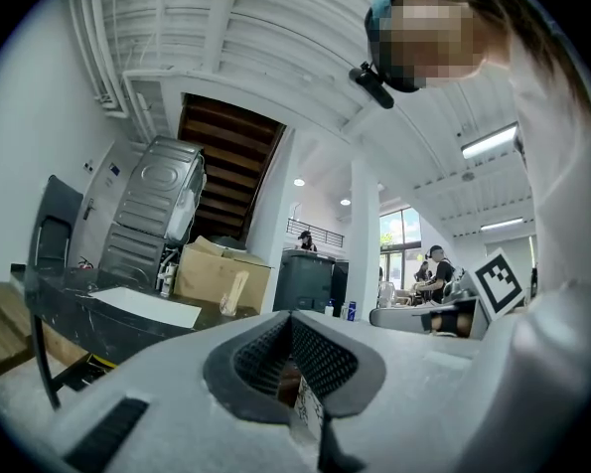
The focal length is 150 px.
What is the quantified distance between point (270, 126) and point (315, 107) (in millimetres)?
590

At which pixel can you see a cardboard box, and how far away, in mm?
(220,273), 776 mm

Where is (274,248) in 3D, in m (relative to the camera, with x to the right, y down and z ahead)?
(-0.167, 0.100, 1.190)

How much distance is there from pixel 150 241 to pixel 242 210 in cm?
172.0

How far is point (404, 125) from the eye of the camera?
139.3cm

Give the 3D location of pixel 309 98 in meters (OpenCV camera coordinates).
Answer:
(0.171, -1.565, 1.356)

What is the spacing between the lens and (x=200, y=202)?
215.2 cm

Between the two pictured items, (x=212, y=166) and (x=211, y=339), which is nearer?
(x=211, y=339)

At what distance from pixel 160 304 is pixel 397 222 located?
695.7 centimetres

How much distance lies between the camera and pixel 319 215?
18.244 feet

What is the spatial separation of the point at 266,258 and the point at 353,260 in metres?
0.88

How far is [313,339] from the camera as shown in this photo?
0.261 ft

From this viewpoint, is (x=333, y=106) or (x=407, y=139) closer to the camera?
(x=333, y=106)

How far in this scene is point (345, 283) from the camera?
1675mm

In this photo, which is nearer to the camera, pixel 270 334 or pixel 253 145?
pixel 270 334

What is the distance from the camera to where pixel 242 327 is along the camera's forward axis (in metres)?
0.08

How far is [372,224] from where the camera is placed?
1.47 metres

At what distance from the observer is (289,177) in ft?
4.52
